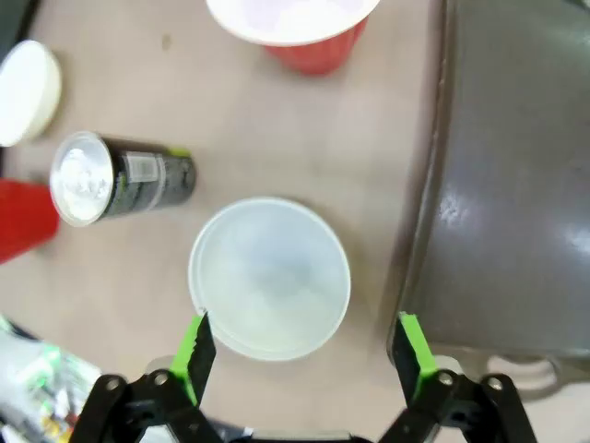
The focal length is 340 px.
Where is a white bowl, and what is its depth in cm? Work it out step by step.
Location: (269, 272)
Endpoints: (269, 197), (269, 360)
Size in the image = 360 - 197 = 163 px
True size ≈ 11.7 cm
Depth = focal length * true size / size in the image = 340 * 11.7 / 163 = 24.4 cm
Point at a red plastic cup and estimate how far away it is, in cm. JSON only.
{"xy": [29, 219], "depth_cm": 25.1}
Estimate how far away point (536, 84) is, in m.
0.209
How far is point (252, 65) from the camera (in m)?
0.249
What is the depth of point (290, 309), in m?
0.271
